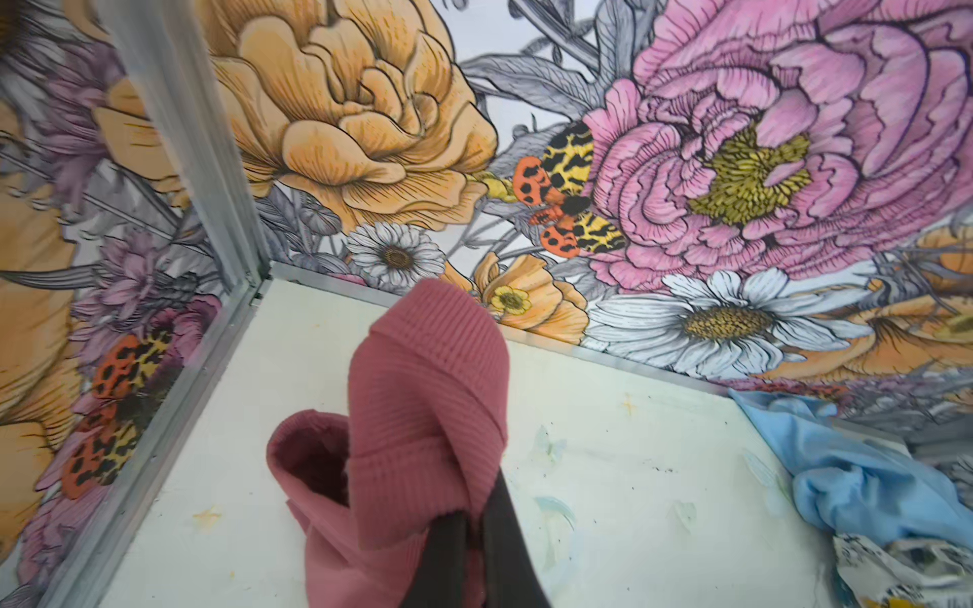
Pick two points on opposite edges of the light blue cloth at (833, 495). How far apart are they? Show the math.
Real span ≈ 13.8 cm
Edge pixels: (815, 525), (868, 442)
Span in the image = √((868 - 815)² + (525 - 442)²) = 98 px
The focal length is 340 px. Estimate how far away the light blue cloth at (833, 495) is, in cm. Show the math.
Depth = focal length · real span / span in the image = 340 · 13.8 / 98 = 47.9 cm
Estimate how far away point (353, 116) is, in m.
0.309
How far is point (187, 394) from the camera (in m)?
0.382
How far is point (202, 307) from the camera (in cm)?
41.5
